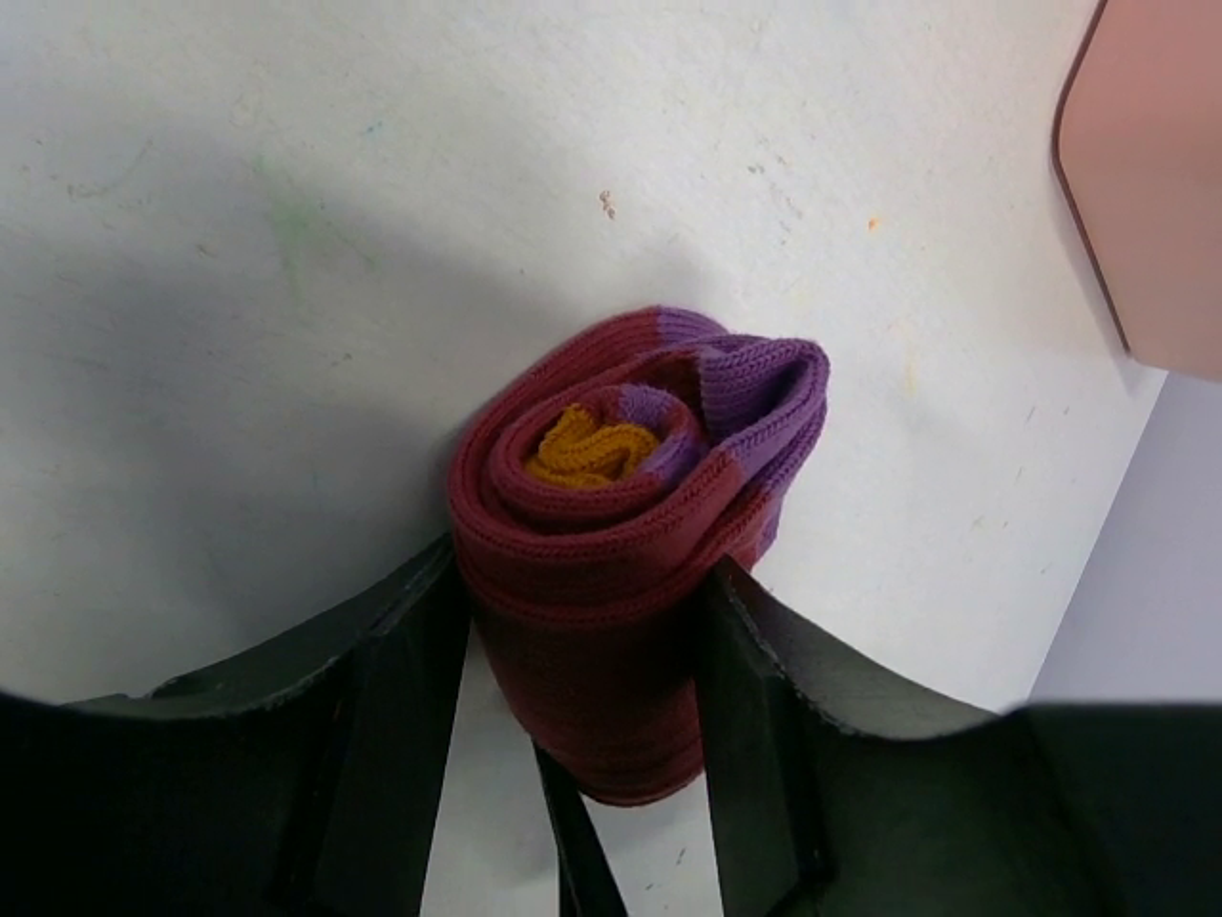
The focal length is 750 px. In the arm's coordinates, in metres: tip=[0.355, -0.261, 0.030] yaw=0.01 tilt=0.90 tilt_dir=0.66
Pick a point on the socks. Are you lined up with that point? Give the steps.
Socks: at (631, 488)
Where the gripper would land if it went straight down: (520, 521)
Gap right in the picture ≈ -0.008 m, ignoring height (the point only appears right of the landing spot because of the viewpoint)
Gap up in the picture ≈ 0.023 m
Picture right, in the arm's axes = (cos(yaw), sin(yaw)) = (cos(0.01), sin(0.01)) = (1.000, 0.010)
Picture up, in the arm's axes = (-sin(yaw), cos(yaw)) = (-0.010, 1.000)
Move = gap right × picture right + gap up × picture up = -0.008 × (1.000, 0.010) + 0.023 × (-0.010, 1.000) = (-0.008, 0.023) m
Goal = tip + move = (0.355, -0.261) + (-0.008, 0.023) = (0.347, -0.238) m
Length of the move = √((-0.008)² + 0.023²) = 0.024 m
Lined up (within 0.02 m)? 0.024 ≥ 0.02, so no
